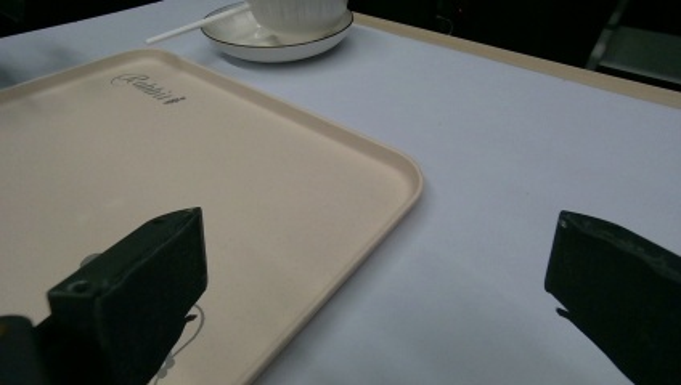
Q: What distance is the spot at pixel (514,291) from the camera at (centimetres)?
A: 18.2 centimetres
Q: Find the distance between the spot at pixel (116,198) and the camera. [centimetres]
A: 23.6 centimetres
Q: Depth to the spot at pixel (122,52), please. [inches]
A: 15.2 inches
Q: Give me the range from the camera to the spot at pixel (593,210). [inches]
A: 8.7 inches
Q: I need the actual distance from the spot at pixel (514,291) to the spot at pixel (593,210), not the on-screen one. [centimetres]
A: 9.0 centimetres
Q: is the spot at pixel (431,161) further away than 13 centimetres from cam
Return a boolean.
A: true
